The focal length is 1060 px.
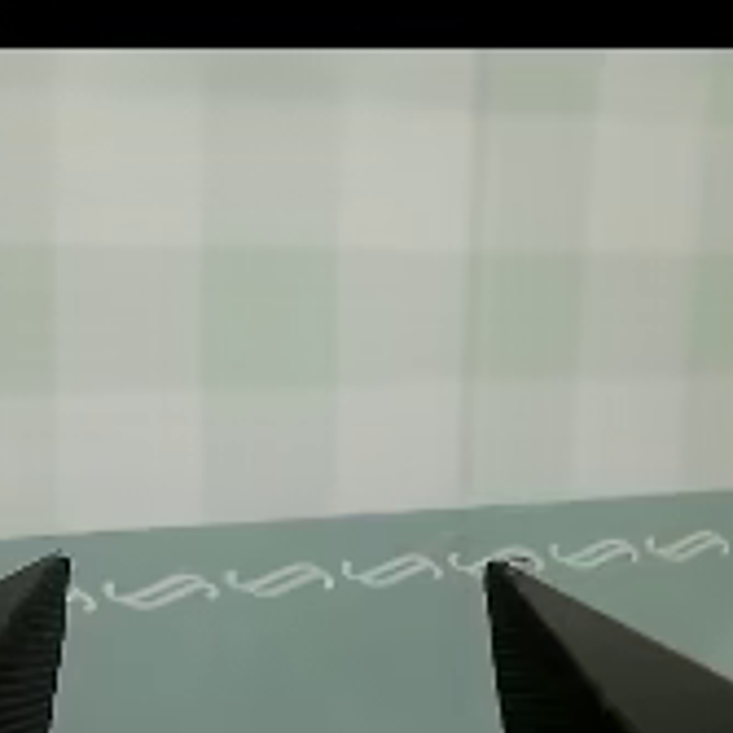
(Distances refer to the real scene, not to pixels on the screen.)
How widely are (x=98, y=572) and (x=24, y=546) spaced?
0.071ft

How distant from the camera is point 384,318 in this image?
303 mm

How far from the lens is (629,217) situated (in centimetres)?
32.9

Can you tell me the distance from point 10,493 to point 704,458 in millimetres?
218

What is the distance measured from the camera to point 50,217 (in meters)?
0.266

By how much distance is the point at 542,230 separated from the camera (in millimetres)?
318

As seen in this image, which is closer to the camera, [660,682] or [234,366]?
[660,682]

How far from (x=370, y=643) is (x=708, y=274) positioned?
0.157 m

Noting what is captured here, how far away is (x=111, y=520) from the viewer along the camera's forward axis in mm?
280

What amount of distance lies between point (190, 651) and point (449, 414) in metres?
0.102

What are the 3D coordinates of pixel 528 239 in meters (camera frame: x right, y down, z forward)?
(0.047, -0.037, 0.317)

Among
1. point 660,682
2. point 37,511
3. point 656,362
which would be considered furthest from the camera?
point 656,362

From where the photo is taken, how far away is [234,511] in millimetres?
293

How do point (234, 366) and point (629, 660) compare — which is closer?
point (629, 660)

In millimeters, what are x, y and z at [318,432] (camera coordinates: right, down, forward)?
(-14, 19, 299)

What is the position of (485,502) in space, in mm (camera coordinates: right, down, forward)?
(36, 41, 322)

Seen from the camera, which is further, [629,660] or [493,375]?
[493,375]

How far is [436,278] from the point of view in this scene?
30.7 centimetres

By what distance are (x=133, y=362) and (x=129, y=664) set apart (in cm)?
8.5

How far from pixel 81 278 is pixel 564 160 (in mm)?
145

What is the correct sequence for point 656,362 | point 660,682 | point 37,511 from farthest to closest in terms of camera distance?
point 656,362
point 37,511
point 660,682

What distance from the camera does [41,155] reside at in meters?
0.264

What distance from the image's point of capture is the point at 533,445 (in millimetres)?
326
